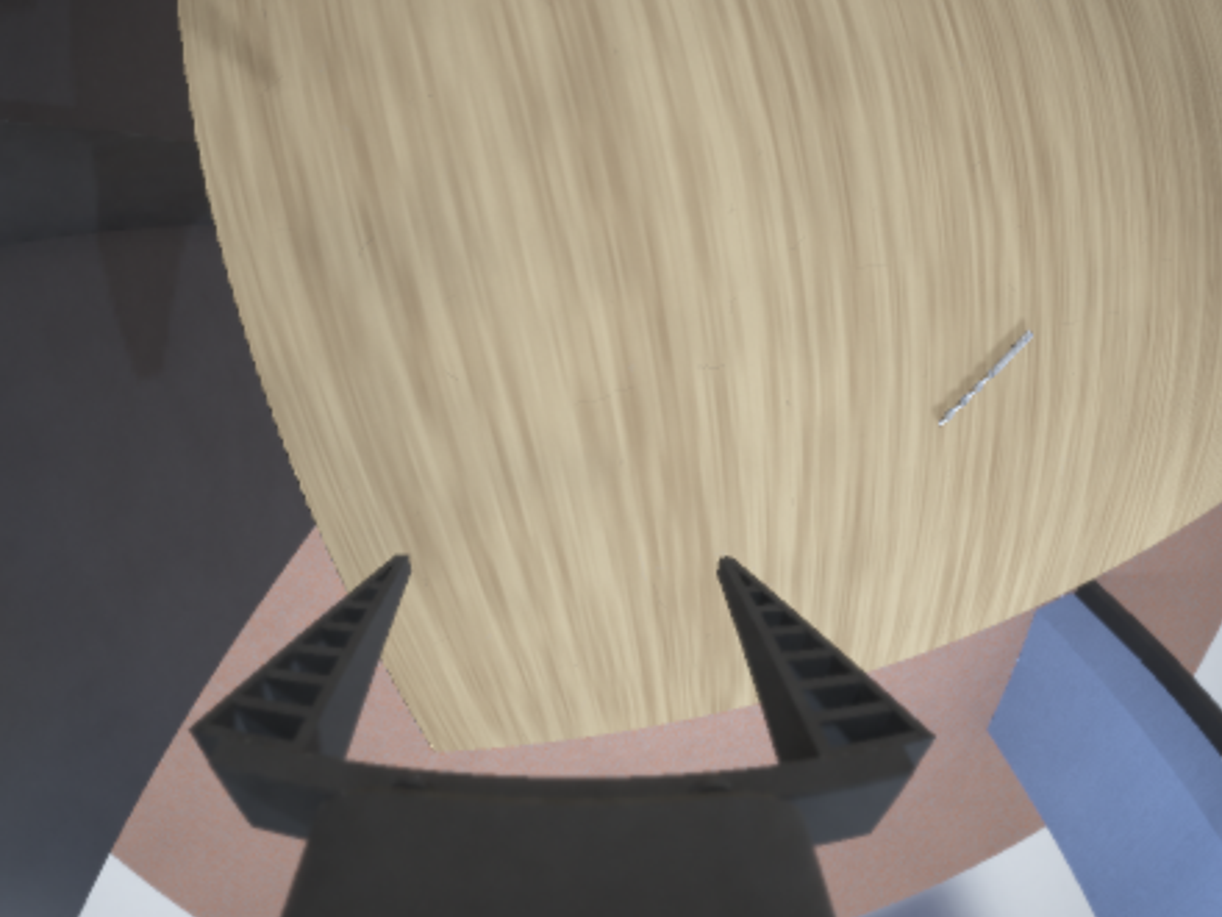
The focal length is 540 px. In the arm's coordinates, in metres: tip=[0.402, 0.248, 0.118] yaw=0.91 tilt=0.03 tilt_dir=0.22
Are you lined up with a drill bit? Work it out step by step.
Drill bit: pixel (1012, 351)
Spot straight below the gripper: (560, 441)
Gap right in the image ≈ 0.190 m
Gap up in the image ≈ 0.045 m
Image right, in the arm's axes = (cos(yaw), sin(yaw)) = (cos(0.91), sin(0.91)) = (0.614, 0.790)
Image up, in the arm's axes = (-sin(yaw), cos(yaw)) = (-0.790, 0.614)
Move = gap right * image right + gap up * image up = 0.190 * (0.614, 0.790) + 0.045 * (-0.790, 0.614) = (0.081, 0.178) m
Goal = tip + move = (0.402, 0.248) + (0.081, 0.178) = (0.483, 0.426) m
Distance to move = sqrt(0.081^2 + 0.178^2) = 0.196 m
Lined up (within 0.02 m)? 0.196 >= 0.02, so no
